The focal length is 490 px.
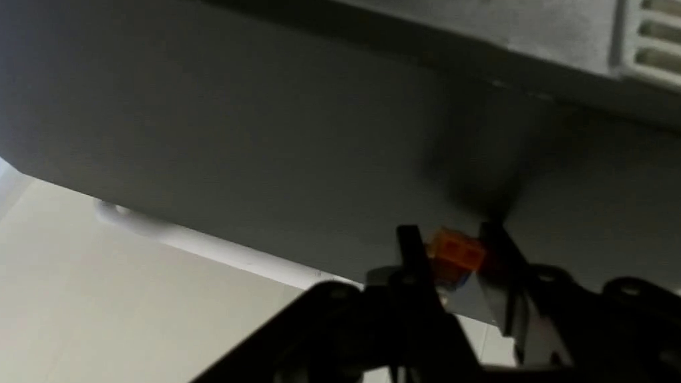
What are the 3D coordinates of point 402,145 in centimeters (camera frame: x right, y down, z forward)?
(1.9, -1.4, 14.7)

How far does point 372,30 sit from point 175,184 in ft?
0.526

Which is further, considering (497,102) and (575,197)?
(575,197)

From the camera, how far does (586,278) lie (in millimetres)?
183

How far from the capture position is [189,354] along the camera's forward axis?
2.185 ft

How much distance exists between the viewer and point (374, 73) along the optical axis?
0.404 feet

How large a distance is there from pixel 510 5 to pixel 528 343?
3.29 inches

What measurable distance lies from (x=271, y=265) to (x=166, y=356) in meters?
0.418

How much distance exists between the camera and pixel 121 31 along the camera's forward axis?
0.478ft

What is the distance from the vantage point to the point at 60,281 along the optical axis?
59.3cm

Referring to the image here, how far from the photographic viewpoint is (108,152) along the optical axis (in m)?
0.237

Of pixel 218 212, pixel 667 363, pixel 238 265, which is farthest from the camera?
pixel 238 265

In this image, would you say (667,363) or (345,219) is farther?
(345,219)

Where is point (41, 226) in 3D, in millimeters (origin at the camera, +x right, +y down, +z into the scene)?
(-344, 41, 580)

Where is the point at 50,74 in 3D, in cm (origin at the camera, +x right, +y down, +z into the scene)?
(-10.6, -4.3, 18.5)

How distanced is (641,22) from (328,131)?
0.291ft

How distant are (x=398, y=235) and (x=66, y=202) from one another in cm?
54.8

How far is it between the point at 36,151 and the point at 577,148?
26.8 centimetres

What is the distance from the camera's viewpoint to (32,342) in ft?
1.921

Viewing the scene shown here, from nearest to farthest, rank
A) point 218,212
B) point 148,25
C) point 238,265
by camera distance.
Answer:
point 148,25 → point 218,212 → point 238,265

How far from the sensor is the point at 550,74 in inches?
4.37

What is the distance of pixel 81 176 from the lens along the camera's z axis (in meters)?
0.287

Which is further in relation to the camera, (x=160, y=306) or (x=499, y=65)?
(x=160, y=306)
